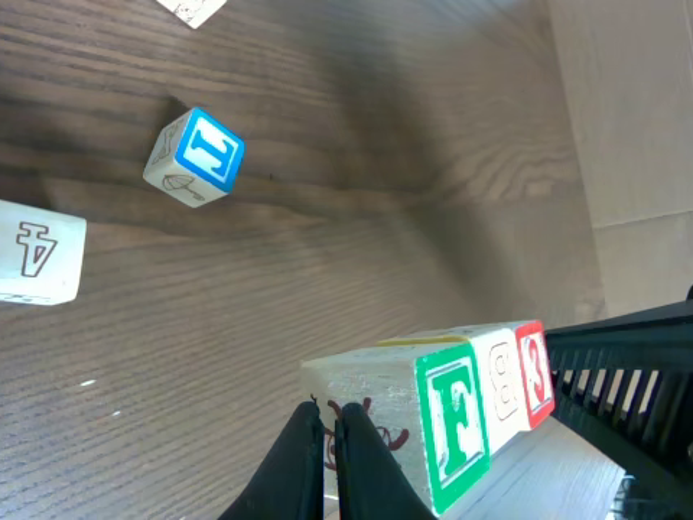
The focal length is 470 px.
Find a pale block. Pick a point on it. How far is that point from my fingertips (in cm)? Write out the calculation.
Where the fingertips would meet: at (327, 427), depth ≈ 9.5 cm
Pale block: at (20, 262), depth ≈ 14.9 cm
Ahead = object depth - fingertip depth = 14.9 - 9.5 = 5.4 cm
Right of the fingertips ≈ -9.9 cm
Down from the fingertips ≈ -3.3 cm
Total distance = sqrt(ahead^2 + right^2 + down^2) = sqrt(5.4^2 + (-9.9)^2 + (-3.3)^2) = 11.7 cm
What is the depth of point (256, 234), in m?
0.260
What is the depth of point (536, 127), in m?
0.642
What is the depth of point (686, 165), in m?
0.698
